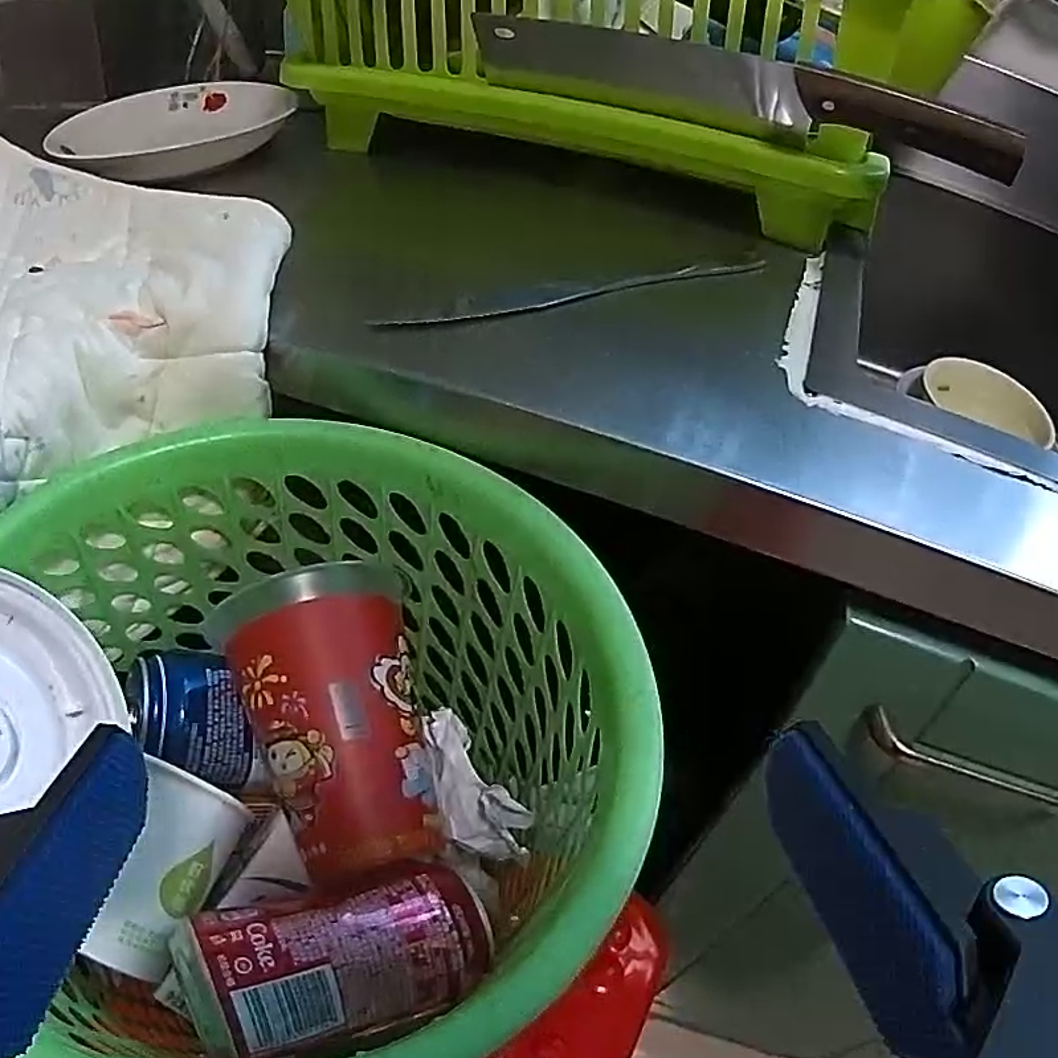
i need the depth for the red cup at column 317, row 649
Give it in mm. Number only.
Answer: 303
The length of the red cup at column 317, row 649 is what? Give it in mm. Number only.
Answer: 117
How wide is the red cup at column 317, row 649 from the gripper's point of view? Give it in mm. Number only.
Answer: 62
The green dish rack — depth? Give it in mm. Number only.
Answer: 424
